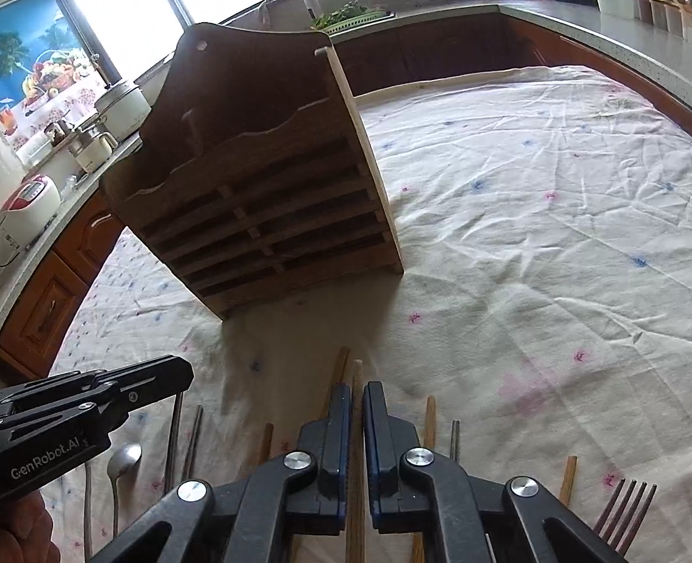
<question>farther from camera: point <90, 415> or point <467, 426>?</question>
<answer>point <467, 426></answer>
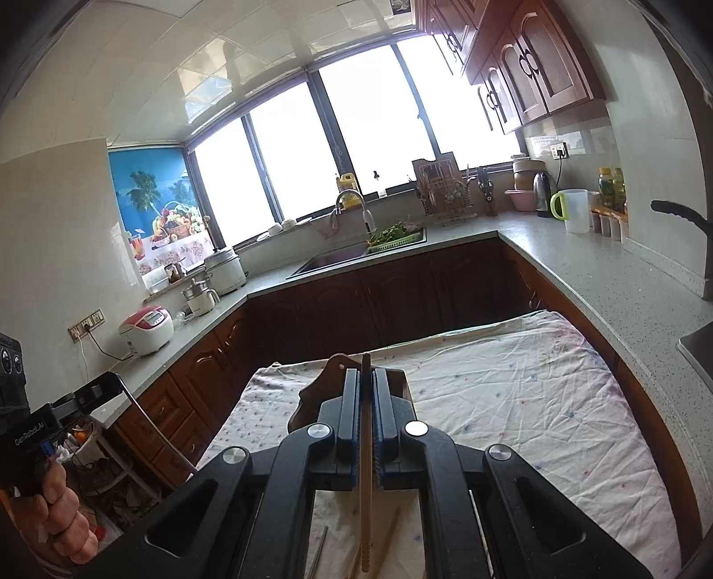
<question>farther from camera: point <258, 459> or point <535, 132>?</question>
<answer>point <535, 132></answer>
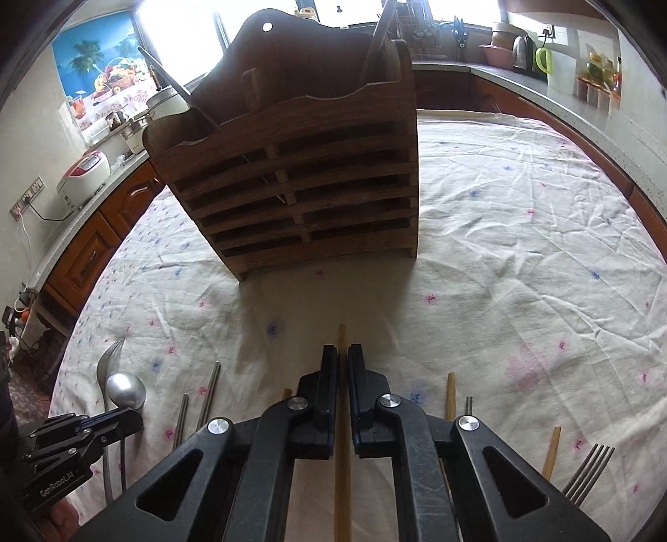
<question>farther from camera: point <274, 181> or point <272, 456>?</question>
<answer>point <274, 181></answer>
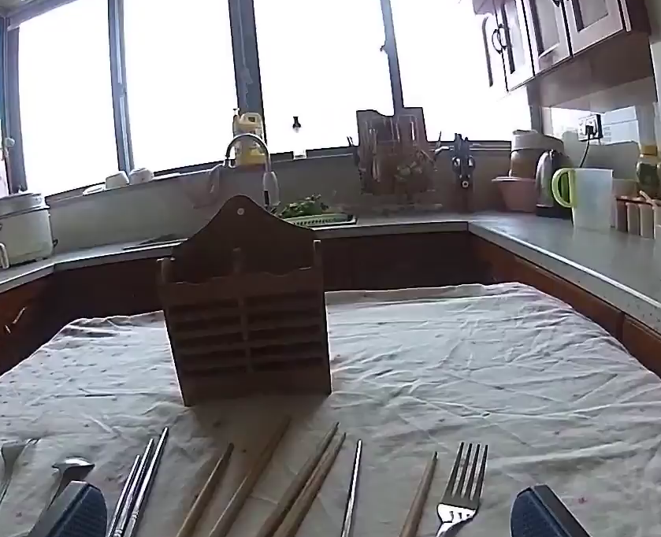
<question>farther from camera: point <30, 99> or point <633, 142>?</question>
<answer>point <30, 99></answer>
